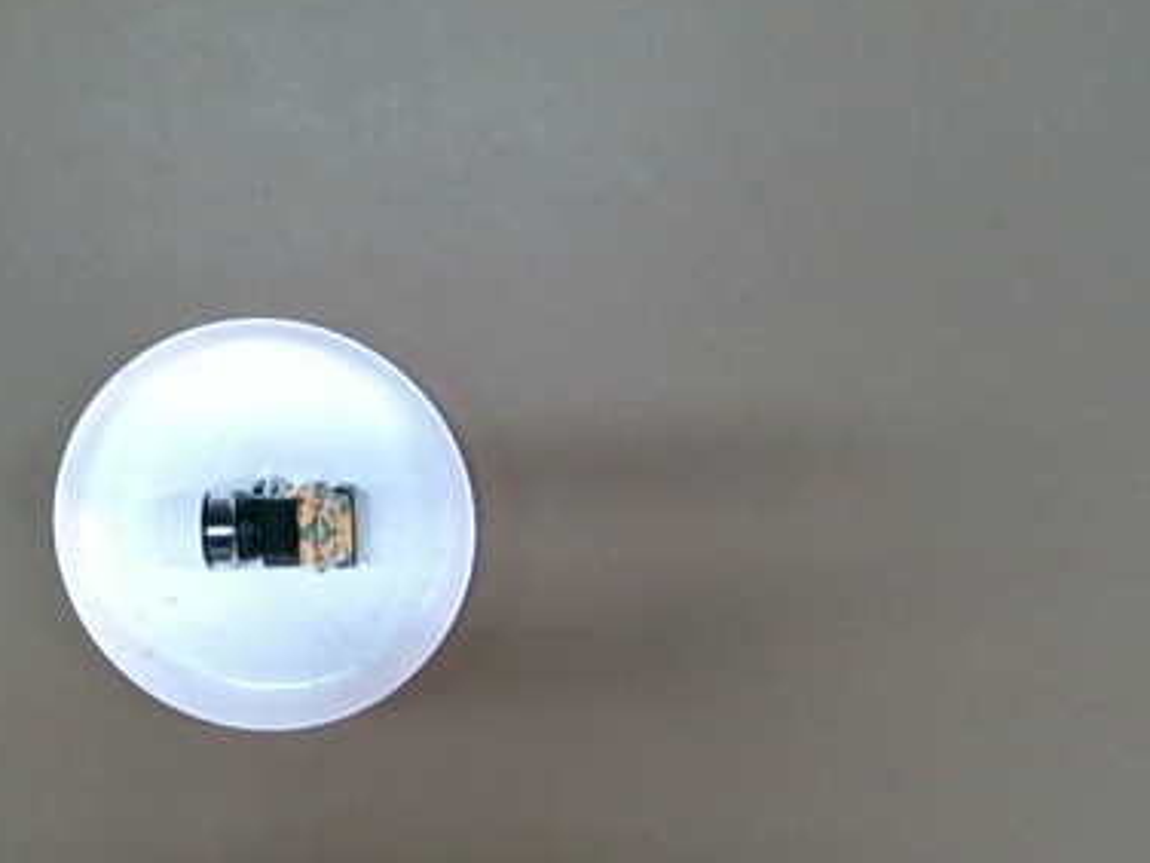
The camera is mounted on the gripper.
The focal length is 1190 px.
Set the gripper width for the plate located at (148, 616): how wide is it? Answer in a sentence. The plate located at (148, 616) is approximately 18.7 centimetres in width.
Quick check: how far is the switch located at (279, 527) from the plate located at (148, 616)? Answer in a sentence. The straight-line distance between the switch located at (279, 527) and the plate located at (148, 616) is 8.4 centimetres.
